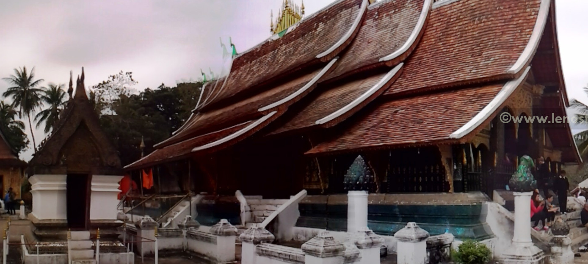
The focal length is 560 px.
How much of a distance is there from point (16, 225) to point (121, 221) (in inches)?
126

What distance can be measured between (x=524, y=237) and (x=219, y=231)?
564cm

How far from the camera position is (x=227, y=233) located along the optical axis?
11.1 metres

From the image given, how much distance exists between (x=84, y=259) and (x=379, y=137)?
19.6 feet

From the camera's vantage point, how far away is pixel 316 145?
13.4 metres

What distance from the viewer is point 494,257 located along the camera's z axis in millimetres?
10499

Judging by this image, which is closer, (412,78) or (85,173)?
(85,173)

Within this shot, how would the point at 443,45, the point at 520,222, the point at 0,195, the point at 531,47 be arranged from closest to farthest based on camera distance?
the point at 520,222 < the point at 531,47 < the point at 443,45 < the point at 0,195

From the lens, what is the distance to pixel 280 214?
1390 cm

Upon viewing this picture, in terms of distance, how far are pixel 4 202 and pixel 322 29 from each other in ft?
66.5

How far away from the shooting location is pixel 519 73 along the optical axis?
37.1 ft

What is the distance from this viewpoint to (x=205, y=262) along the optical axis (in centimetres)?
1152

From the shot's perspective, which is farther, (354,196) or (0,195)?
(0,195)

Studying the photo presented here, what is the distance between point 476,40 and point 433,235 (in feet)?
16.9

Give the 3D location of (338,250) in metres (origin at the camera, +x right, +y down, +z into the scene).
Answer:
(0.61, 1.65, 7.88)

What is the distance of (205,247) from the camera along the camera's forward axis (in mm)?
11770

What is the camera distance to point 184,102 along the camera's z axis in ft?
131

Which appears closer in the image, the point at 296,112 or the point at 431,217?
the point at 431,217

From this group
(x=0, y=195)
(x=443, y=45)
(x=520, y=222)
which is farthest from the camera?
(x=0, y=195)

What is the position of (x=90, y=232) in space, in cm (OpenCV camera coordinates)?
(-361, 178, 1000)

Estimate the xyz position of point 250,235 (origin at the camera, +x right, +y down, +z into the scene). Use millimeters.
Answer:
(-739, 1745, 9553)

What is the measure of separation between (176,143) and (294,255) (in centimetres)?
1366

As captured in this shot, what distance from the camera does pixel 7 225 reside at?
9.95 meters
